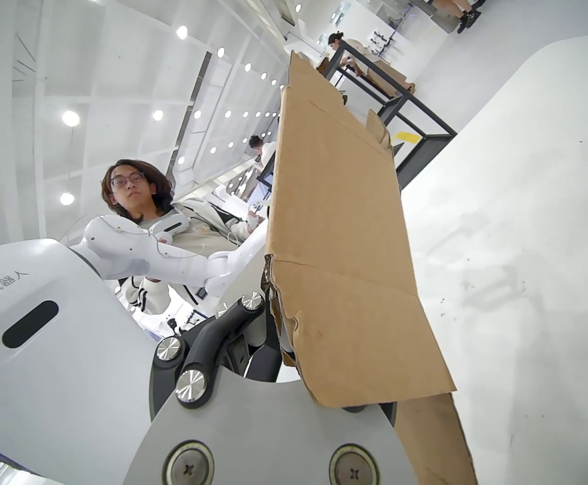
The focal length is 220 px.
Okay, pixel (494, 383) versus pixel (94, 211): which one's closer to the camera?
=> pixel (494, 383)
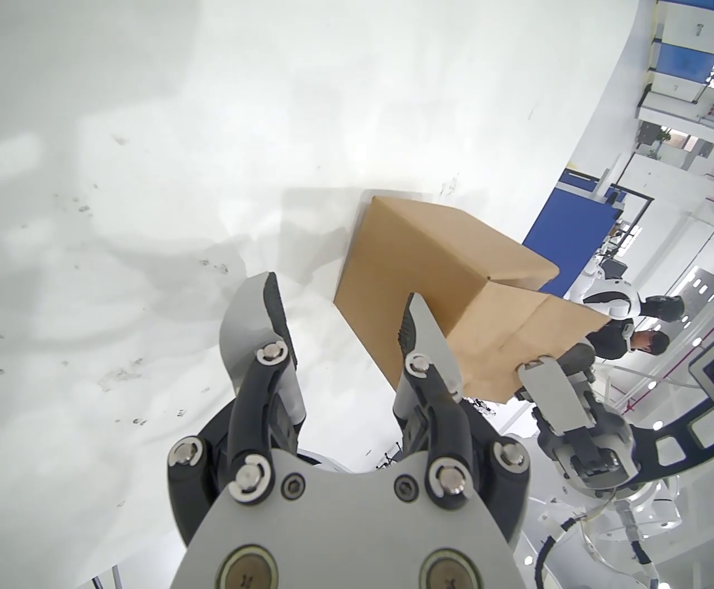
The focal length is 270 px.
Okay, pixel (566, 355) versus pixel (510, 214): which one's closer to the camera?
=> pixel (566, 355)
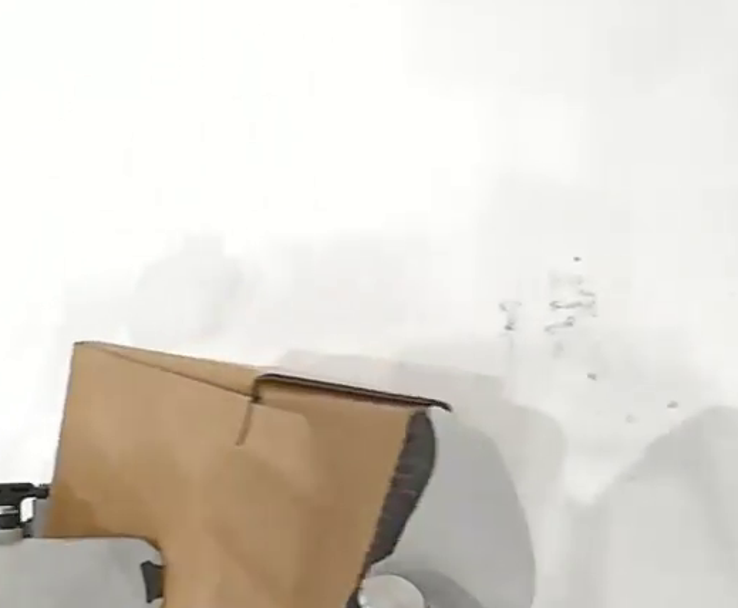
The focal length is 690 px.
Okay, pixel (290, 77) versus pixel (697, 449): which one's closer to the camera?
=> pixel (697, 449)
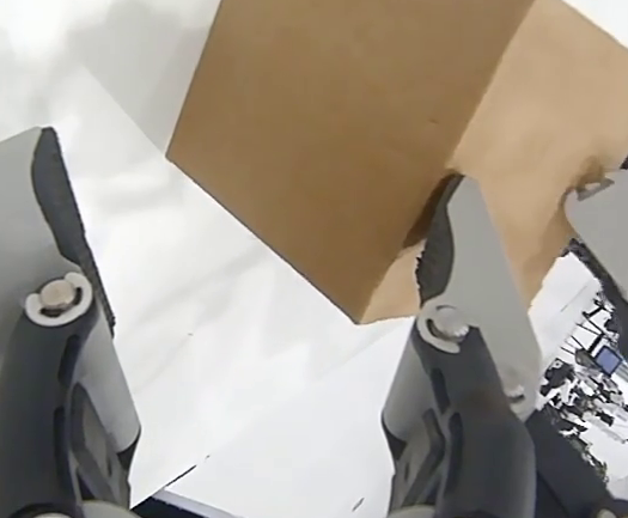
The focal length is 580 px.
Okay, pixel (331, 282) versus pixel (426, 354): which one's closer to the camera?
=> pixel (426, 354)
